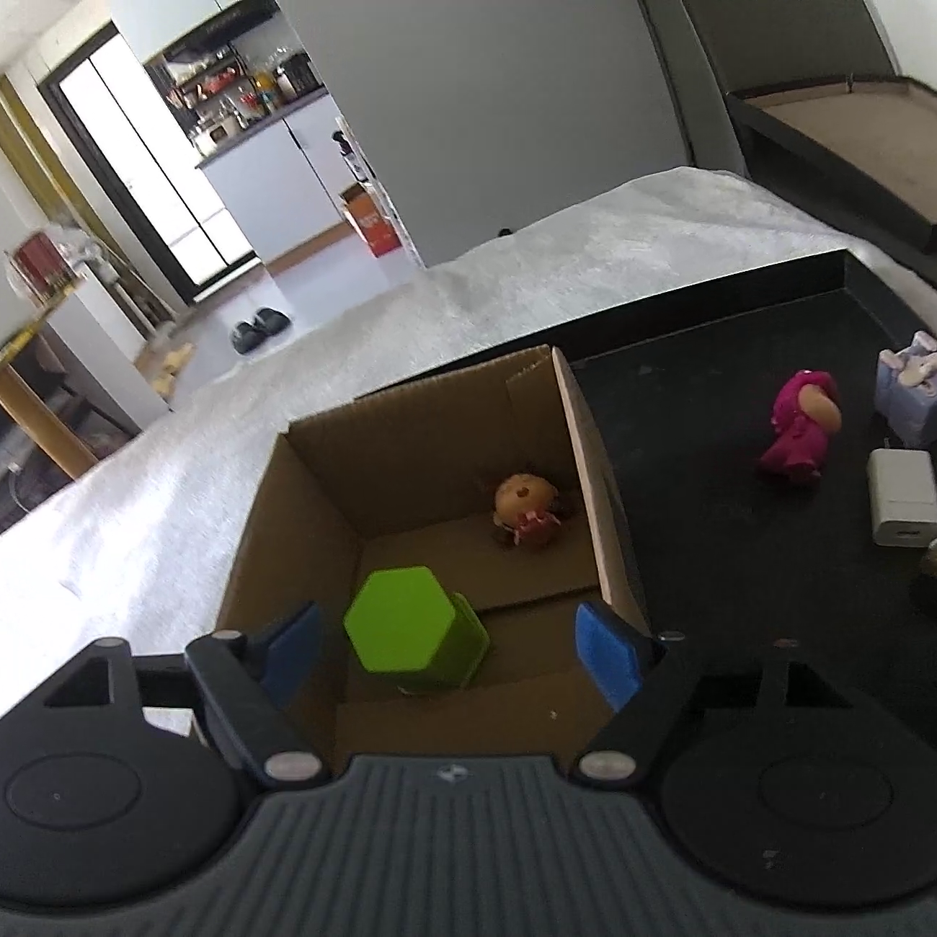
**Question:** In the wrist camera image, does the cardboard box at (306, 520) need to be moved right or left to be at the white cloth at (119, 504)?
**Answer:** left

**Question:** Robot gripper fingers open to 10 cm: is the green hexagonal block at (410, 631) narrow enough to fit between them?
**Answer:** yes

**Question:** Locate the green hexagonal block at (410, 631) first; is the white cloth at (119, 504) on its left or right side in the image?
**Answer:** left

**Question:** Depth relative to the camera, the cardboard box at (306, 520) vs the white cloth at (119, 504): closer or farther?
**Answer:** closer

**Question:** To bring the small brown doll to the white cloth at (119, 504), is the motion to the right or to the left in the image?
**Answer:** left

